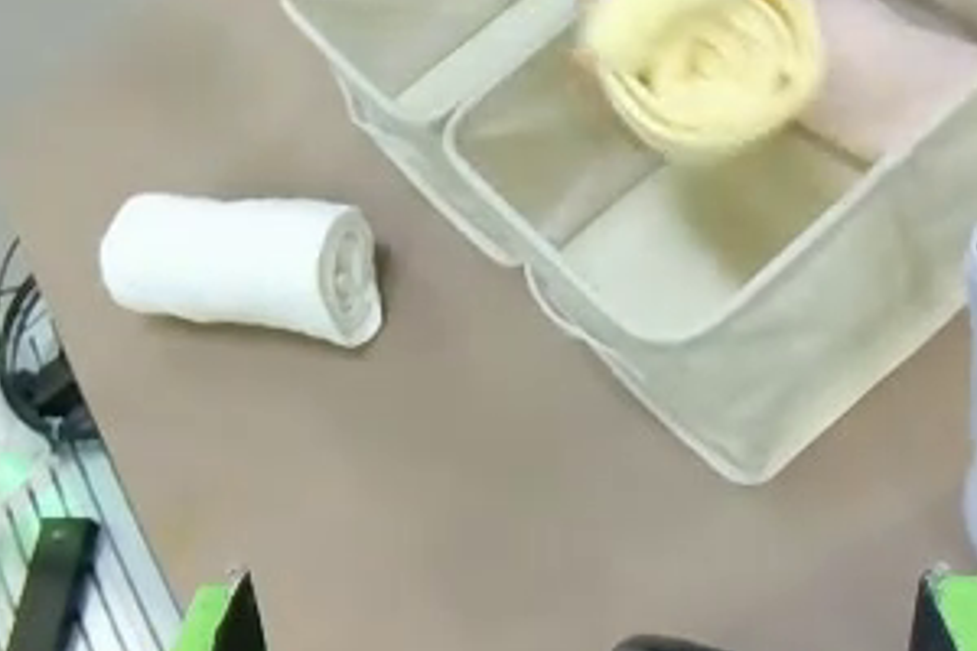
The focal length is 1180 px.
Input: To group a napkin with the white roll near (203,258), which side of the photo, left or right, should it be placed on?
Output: left
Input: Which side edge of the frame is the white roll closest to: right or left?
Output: left
